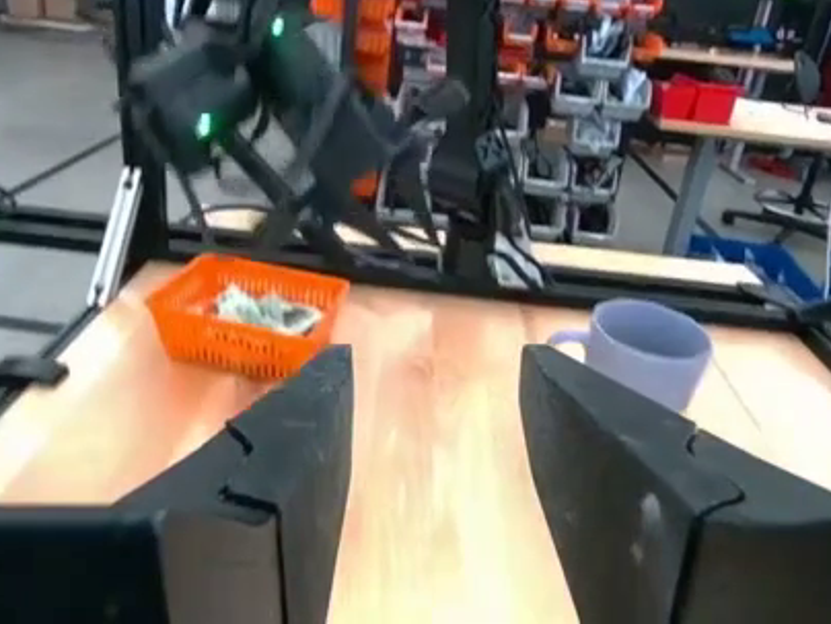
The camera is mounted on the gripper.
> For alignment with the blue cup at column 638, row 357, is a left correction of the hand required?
no
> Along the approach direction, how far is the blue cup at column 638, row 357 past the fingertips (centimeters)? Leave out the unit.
31.9
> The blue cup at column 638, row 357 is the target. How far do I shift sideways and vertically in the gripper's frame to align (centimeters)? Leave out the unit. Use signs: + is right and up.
[17.9, -17.5]
